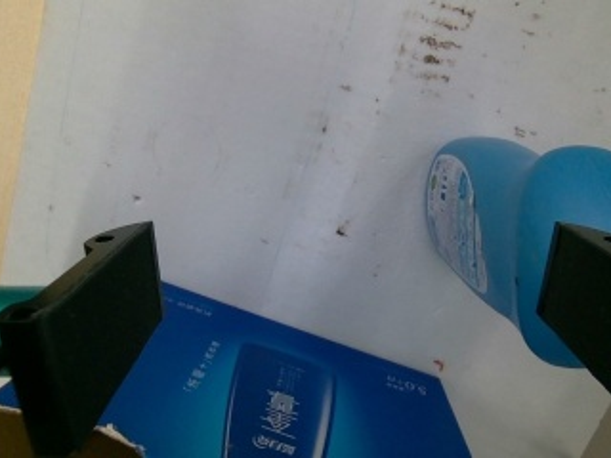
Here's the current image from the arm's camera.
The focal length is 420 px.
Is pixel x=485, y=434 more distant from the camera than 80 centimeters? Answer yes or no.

No.

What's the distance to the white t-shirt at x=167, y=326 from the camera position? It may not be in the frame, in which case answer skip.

skip

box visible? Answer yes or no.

Yes.

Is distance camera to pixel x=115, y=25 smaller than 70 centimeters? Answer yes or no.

Yes.

